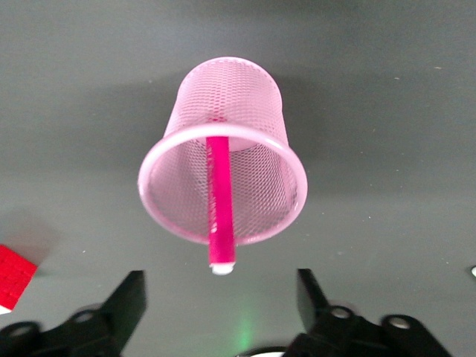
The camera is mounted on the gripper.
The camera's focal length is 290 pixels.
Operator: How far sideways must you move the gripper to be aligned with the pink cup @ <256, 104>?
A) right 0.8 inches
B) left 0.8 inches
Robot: A
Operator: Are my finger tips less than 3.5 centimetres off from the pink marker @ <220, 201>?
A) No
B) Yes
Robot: A
